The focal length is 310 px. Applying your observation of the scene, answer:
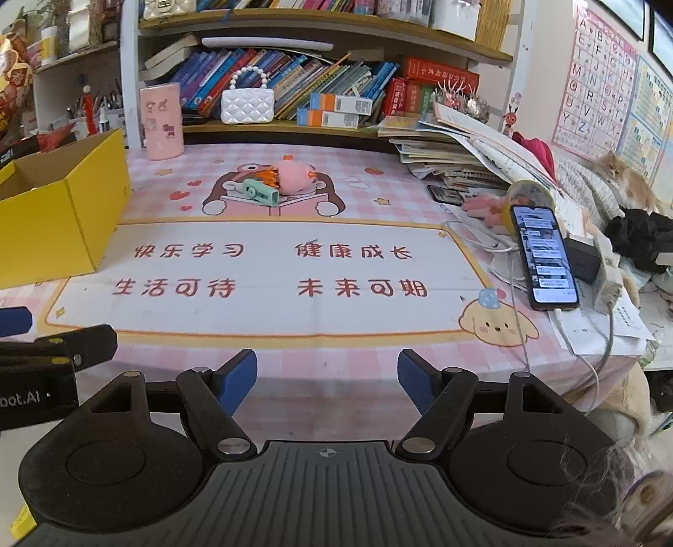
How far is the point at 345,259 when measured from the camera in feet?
1.150

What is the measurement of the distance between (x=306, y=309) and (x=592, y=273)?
42.0cm

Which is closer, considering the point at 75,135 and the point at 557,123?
the point at 75,135

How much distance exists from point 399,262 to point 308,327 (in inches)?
5.73

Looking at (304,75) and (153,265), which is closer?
(153,265)

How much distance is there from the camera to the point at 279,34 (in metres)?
0.592

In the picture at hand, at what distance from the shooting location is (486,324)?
11.52 inches

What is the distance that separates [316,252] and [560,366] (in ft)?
1.005

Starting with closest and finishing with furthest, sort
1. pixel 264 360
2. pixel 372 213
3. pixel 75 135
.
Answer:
pixel 264 360 → pixel 372 213 → pixel 75 135

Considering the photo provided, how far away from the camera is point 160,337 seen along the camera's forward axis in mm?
242

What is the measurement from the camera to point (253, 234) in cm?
37.2

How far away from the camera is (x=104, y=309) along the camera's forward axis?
254mm

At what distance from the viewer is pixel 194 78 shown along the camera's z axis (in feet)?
2.012

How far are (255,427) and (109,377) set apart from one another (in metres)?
0.143

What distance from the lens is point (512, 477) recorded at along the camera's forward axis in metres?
0.042

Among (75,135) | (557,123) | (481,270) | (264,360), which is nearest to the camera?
(264,360)

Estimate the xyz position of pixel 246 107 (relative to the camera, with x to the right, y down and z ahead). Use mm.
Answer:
(-183, -395, 627)

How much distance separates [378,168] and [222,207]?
1.094 feet

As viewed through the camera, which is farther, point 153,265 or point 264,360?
point 153,265

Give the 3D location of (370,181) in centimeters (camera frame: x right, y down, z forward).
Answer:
(7.9, -17.8, 54.1)

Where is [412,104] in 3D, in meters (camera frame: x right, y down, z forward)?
(0.235, -0.479, 0.741)

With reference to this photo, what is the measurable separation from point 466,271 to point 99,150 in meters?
0.481

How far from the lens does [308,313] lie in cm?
28.4
